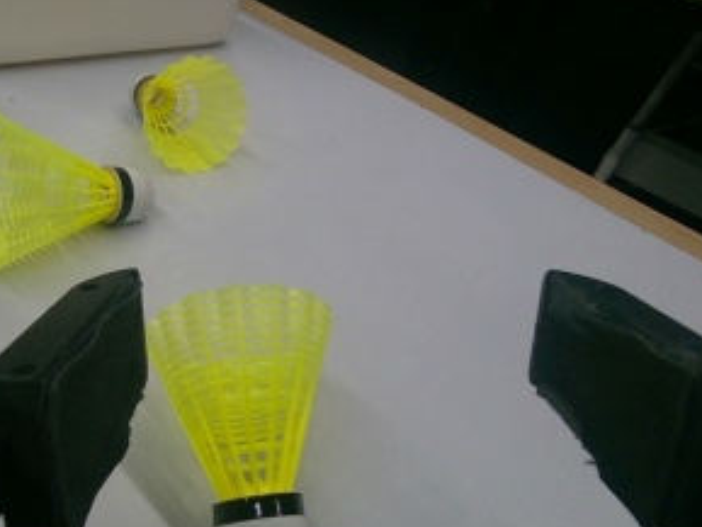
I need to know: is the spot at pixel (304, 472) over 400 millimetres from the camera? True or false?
False

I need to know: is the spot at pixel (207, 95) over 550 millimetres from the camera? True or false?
False

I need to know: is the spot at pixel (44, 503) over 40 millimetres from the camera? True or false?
True

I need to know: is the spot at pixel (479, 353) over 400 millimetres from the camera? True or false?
False

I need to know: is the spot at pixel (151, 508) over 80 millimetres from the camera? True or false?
True

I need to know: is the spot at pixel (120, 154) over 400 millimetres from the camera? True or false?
False

